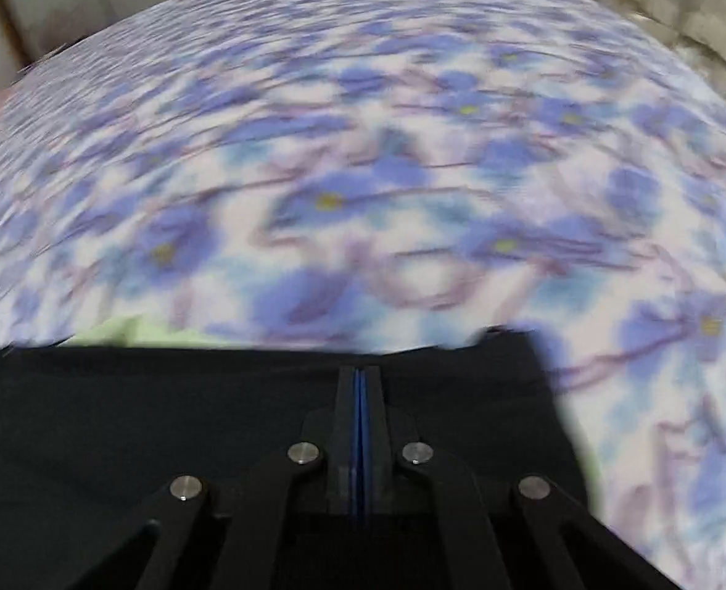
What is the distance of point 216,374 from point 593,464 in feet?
0.515

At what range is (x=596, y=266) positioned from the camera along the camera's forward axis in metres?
0.161

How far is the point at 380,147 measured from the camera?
219mm

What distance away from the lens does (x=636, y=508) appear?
103 mm

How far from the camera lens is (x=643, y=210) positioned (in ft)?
0.574

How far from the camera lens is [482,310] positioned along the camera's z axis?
159 mm

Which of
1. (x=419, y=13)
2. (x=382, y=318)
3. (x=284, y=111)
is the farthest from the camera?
(x=419, y=13)

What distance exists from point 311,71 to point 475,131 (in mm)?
163

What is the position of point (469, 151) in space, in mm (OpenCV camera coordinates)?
(66, -88, 215)

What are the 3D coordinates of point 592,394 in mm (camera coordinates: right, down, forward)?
(94, 42, 131)

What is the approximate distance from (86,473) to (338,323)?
0.138 m

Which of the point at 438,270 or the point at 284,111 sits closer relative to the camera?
the point at 438,270

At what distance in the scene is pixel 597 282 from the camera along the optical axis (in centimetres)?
15.6

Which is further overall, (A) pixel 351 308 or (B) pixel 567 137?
(B) pixel 567 137

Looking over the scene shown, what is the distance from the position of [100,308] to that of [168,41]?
547mm

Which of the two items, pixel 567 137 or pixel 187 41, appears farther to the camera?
pixel 187 41

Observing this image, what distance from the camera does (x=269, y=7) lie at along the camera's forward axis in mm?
471

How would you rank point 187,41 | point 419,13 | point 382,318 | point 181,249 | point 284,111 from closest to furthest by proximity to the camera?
point 382,318, point 181,249, point 284,111, point 419,13, point 187,41

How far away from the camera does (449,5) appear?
367 millimetres

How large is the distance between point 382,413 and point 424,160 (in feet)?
0.535

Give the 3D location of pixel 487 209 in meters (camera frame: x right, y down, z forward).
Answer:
(0.066, -0.045, 0.189)

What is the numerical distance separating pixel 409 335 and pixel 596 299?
9.0cm

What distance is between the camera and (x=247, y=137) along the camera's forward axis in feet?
0.784
